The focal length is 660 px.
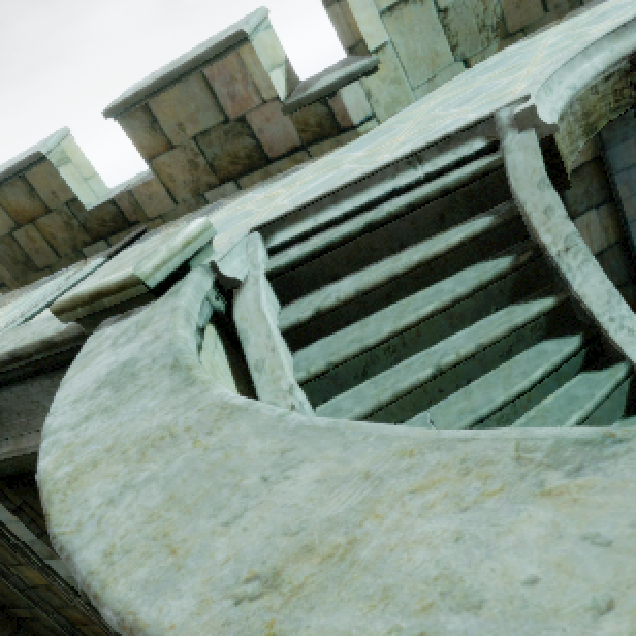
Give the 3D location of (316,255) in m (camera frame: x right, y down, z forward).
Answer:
(0.03, -0.46, 5.31)

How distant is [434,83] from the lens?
8.24m

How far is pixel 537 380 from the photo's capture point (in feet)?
14.2

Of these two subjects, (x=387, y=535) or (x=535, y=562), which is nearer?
(x=535, y=562)

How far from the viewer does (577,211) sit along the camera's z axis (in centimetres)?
910

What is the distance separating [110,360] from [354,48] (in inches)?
215

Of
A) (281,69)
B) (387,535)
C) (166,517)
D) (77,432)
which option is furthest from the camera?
(281,69)

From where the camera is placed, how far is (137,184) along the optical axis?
31.5 ft

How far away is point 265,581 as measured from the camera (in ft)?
5.03

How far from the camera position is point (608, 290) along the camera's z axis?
439 cm

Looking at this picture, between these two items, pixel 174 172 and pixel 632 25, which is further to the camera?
pixel 174 172

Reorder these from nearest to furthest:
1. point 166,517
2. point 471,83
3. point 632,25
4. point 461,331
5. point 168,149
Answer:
1. point 166,517
2. point 461,331
3. point 632,25
4. point 471,83
5. point 168,149

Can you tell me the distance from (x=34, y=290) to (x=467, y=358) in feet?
25.8

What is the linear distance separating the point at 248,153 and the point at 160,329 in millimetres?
4842

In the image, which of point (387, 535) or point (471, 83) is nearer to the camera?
point (387, 535)

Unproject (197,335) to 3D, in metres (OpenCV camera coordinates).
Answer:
(-0.77, 0.15, 4.64)

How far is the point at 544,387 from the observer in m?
4.37

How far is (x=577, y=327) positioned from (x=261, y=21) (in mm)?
5385

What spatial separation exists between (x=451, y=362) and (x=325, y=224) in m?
1.67

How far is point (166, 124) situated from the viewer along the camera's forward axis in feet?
29.1

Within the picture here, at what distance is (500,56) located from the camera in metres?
7.94

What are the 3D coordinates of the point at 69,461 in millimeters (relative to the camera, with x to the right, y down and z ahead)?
(-1029, 628, 2968)

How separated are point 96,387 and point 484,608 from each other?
3.04m
